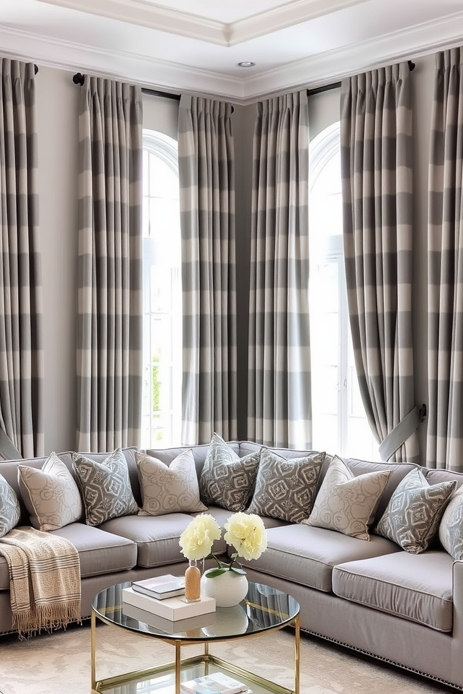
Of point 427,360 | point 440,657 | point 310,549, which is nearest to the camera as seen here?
point 440,657

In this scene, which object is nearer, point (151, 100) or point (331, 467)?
point (331, 467)

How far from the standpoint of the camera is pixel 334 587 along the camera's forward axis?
4102 mm

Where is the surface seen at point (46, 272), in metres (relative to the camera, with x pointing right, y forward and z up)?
(-1.21, 5.55, 0.49)

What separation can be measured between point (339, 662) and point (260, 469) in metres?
1.45

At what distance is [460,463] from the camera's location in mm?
4954

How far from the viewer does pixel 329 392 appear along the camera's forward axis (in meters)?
6.14

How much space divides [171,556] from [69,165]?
8.75 ft

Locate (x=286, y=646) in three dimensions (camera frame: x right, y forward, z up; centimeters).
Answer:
(28, 424, -150)

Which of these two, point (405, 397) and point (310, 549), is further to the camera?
point (405, 397)

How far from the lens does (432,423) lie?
16.7ft

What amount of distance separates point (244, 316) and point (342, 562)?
2827 millimetres

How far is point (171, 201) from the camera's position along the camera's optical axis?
6405 mm

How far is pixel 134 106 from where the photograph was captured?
5.87m

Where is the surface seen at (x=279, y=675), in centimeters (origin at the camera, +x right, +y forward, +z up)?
(22, 383, -149)

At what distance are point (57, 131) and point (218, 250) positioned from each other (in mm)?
1461

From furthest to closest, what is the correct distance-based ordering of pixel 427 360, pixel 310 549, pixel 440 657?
pixel 427 360, pixel 310 549, pixel 440 657

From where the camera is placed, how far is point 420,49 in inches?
207

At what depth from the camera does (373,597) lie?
12.8ft

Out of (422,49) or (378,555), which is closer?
(378,555)

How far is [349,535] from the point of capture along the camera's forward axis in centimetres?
456

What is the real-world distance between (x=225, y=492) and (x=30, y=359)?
58.0 inches

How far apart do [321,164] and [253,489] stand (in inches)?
95.1
